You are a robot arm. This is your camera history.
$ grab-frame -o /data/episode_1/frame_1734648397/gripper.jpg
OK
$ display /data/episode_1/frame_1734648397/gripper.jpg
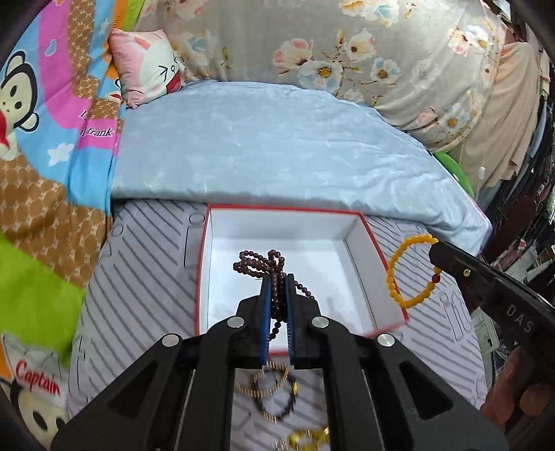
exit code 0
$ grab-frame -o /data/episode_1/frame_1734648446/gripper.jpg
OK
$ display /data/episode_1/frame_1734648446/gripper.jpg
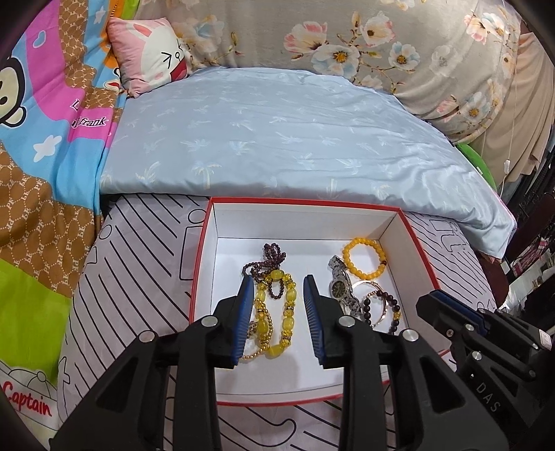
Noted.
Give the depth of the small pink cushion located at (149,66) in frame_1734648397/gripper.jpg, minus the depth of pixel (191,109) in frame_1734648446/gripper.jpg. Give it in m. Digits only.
0.087
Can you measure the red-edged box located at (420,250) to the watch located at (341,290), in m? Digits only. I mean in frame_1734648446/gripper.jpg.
0.101
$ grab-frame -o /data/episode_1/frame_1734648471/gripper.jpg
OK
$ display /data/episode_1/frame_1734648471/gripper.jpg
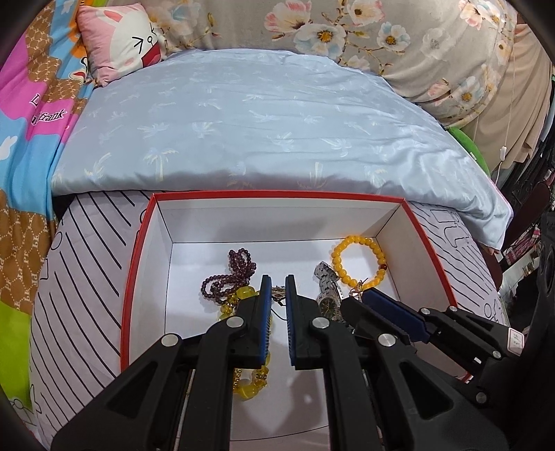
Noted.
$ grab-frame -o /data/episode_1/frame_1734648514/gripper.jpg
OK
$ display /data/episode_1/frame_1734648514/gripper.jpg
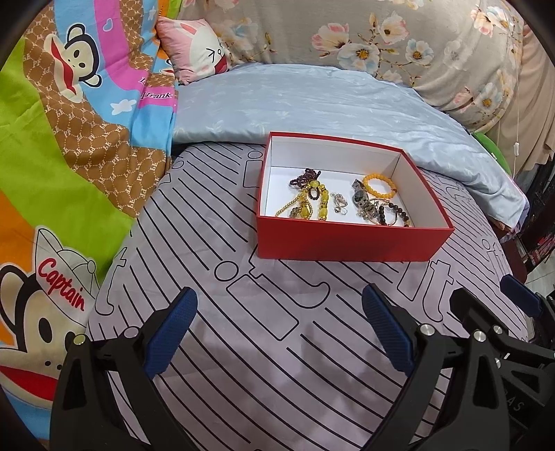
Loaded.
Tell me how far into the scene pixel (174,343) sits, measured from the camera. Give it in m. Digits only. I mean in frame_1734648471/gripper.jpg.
0.064
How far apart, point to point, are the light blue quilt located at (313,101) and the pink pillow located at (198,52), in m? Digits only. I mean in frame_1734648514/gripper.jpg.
0.552
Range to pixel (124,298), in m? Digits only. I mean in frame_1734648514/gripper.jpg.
0.183
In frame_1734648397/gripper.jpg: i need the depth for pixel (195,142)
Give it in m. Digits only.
0.424
